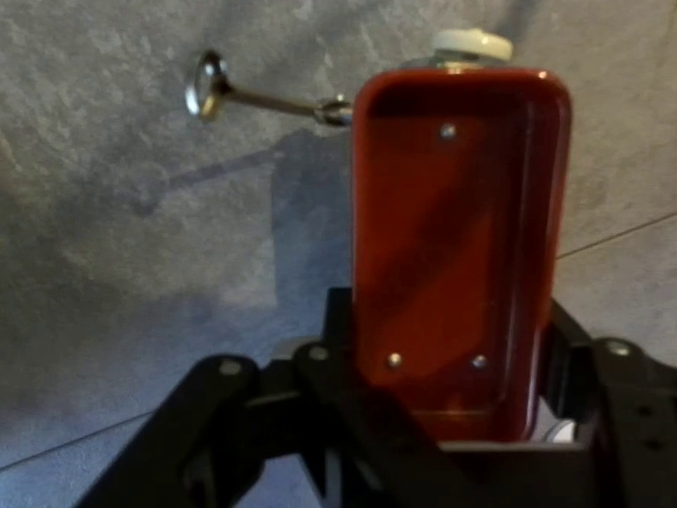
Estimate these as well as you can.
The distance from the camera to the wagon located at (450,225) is 15.5 cm.
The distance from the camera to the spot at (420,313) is 16.1 cm.
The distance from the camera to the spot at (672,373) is 12.4 cm.
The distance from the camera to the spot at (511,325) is 16.2 cm.
